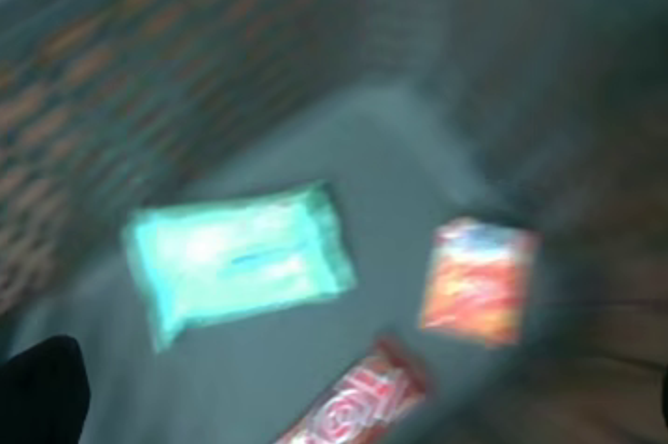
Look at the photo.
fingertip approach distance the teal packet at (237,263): 27.1 cm
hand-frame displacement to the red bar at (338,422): left 2.0 cm, down 25.5 cm and forward 20.6 cm
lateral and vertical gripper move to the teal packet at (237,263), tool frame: left 9.0 cm and down 17.6 cm
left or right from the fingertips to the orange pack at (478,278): right
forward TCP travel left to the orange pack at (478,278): 26.2 cm
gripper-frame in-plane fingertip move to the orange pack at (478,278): right 7.4 cm and down 18.2 cm
